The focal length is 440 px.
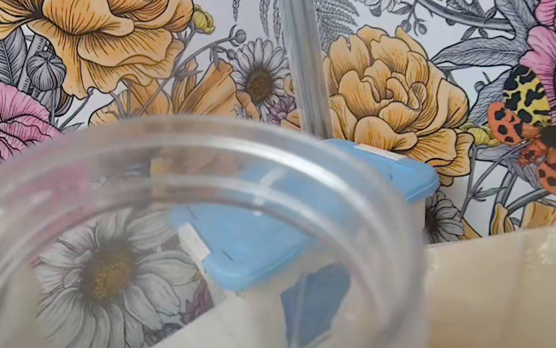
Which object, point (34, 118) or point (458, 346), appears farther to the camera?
point (34, 118)

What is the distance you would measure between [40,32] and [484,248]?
0.551m

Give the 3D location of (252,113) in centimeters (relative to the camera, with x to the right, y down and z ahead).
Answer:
(-5.1, -9.4, 76.3)

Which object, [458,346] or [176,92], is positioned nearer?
[458,346]

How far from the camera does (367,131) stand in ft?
2.558

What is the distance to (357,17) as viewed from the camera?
703 mm

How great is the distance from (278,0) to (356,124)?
23.2 cm

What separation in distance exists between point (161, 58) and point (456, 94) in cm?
40.6

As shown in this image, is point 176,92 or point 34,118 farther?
point 176,92

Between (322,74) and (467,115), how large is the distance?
0.829 ft

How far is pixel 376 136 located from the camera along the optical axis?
30.22 inches

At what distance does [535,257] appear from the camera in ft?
1.139

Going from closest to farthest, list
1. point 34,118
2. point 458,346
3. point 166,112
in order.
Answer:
point 458,346
point 34,118
point 166,112

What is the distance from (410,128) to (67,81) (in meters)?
0.507

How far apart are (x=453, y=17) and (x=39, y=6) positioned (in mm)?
524

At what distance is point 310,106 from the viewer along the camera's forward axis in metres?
0.817

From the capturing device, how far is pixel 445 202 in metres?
0.714

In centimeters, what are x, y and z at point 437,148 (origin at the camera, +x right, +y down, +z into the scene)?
(21.5, -3.1, 69.0)

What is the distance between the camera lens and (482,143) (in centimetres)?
63.5

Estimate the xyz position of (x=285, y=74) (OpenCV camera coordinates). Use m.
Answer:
(0.005, -0.158, 0.784)

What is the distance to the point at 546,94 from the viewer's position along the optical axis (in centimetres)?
55.7

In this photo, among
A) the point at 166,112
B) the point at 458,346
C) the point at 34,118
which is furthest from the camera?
the point at 166,112

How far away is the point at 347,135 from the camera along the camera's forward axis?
81.9cm
